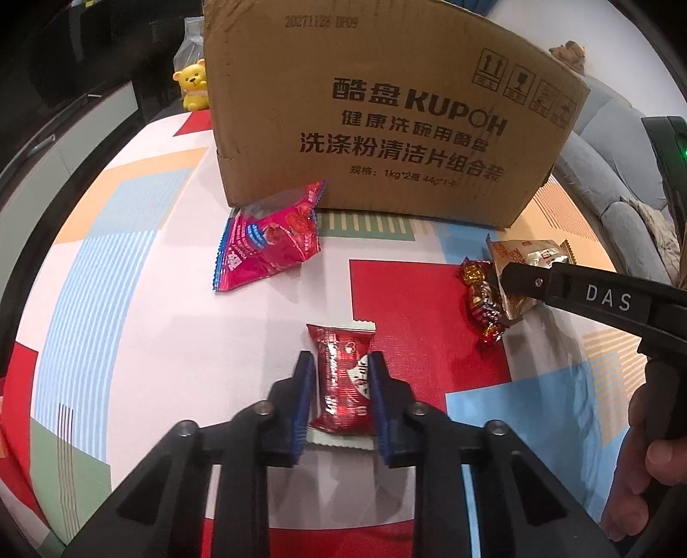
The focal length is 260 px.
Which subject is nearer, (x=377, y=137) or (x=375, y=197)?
(x=377, y=137)

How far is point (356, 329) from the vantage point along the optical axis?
0.127 metres

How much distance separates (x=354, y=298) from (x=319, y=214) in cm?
7.0

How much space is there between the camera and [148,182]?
19.5 centimetres

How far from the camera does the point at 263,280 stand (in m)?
0.150

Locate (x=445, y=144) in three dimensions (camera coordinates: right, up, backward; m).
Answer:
(0.061, 0.086, -0.129)

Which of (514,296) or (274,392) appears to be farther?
(514,296)

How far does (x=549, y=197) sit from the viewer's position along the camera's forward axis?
260mm

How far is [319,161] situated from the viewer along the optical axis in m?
0.142

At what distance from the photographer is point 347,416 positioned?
101 millimetres

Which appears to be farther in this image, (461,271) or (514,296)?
(461,271)

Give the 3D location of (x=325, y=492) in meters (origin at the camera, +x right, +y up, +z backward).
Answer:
(-0.007, -0.093, -0.096)

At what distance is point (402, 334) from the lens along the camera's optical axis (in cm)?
14.1

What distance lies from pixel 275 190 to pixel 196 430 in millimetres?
142

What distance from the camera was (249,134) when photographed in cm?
12.0

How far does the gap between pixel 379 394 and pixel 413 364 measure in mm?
51

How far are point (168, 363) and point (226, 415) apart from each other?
45mm
